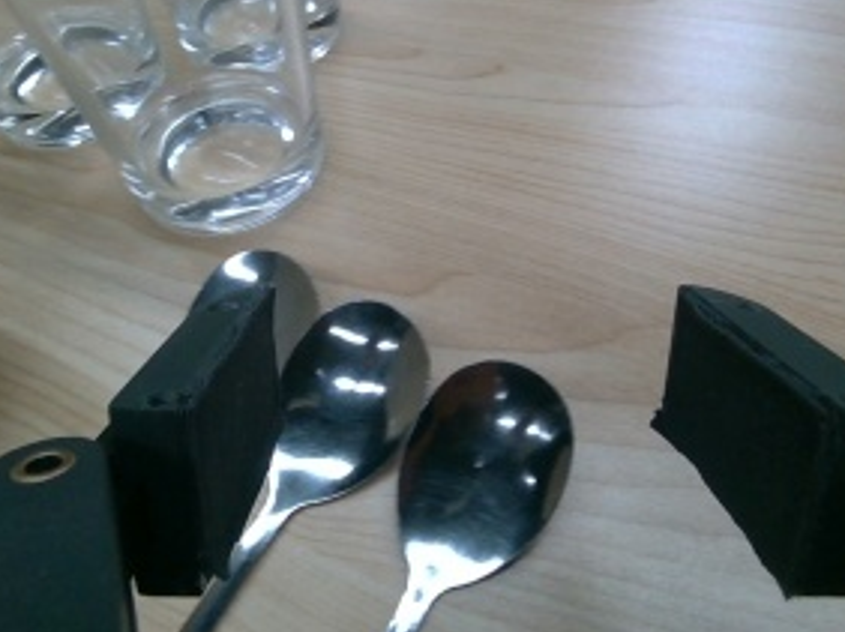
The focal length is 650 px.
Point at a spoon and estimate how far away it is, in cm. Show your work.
Location: (486, 462)
Opposite edges: (400, 501), (549, 517)
Apparent size = √((549 − 400)² + (517 − 501)²) = 150 px
True size ≈ 3.2 cm
Depth = focal length × true size ÷ apparent size = 650 × 3.2 ÷ 150 = 13.9 cm
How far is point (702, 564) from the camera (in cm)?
14.2
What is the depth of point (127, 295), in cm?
19.2
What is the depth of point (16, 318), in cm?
19.0
